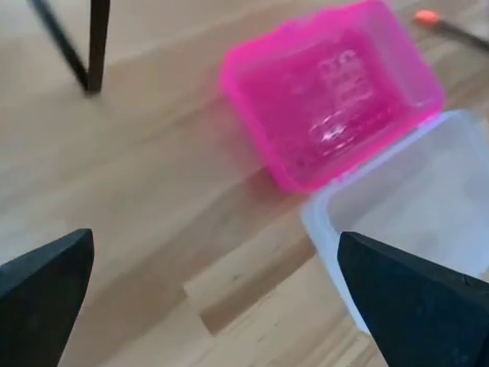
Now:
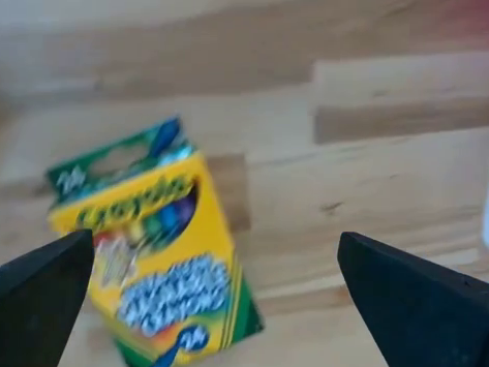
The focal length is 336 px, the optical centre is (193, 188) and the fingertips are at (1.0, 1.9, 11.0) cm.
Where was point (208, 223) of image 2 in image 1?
out of view
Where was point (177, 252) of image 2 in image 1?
out of view
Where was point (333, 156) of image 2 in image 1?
[229, 336]
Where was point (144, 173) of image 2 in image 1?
out of view
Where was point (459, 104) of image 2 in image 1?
[287, 255]
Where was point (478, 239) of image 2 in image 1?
[356, 331]
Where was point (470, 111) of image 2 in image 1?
[296, 254]
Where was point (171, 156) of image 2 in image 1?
out of view
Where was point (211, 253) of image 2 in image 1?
out of view
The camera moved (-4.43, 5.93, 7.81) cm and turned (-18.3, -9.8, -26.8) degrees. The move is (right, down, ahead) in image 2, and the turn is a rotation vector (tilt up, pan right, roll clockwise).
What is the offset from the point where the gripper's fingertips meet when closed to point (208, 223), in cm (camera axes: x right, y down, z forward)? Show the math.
Same point in image 1: out of view, so can't triangulate
Estimated depth ~ 16.7 cm
Right of the camera = (x - centre x) * depth / focal length = (208 - 193) * 16.7 / 336 = 0.7 cm
Down from the camera = (y - centre y) * depth / focal length = (223 - 188) * 16.7 / 336 = 1.7 cm
Offset = (right, down, depth) - fingertips = (0.7, 1.7, 16.7) - (1.0, 1.9, 11.0) = (-0.3, -0.2, 5.7) cm
Between the fingers? no
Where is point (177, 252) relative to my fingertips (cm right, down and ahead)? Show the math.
Same point in image 1: out of view, so can't triangulate
Estimated depth ~ 16.8 cm
Right of the camera = (x - centre x) * depth / focal length = (177 - 193) * 16.8 / 336 = -0.8 cm
Down from the camera = (y - centre y) * depth / focal length = (252 - 188) * 16.8 / 336 = 3.2 cm
Offset = (right, down, depth) - fingertips = (-0.8, 3.2, 16.8) - (1.0, 1.9, 11.0) = (-1.8, 1.3, 5.8) cm
Between the fingers? no
